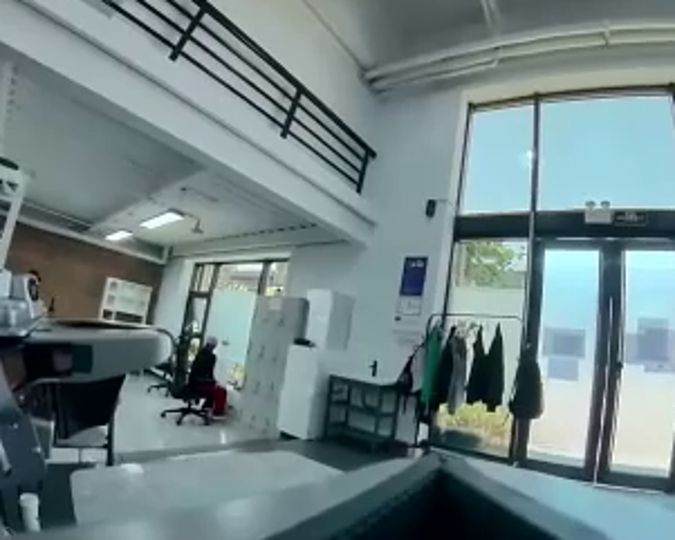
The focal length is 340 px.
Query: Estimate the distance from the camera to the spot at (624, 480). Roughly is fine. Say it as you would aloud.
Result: one hundred eighty-five centimetres
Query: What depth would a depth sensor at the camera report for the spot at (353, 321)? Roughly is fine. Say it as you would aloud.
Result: three hundred eighty centimetres
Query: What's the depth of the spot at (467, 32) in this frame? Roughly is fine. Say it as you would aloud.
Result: three hundred seventy-two centimetres
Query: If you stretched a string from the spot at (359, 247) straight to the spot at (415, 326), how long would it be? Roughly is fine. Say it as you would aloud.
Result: one hundred twenty-one centimetres
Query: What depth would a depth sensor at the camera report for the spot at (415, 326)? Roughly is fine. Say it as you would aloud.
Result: three hundred twenty-eight centimetres
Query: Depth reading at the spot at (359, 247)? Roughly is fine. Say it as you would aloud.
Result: four hundred one centimetres
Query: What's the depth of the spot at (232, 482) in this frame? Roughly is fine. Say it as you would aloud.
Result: seventy-two centimetres
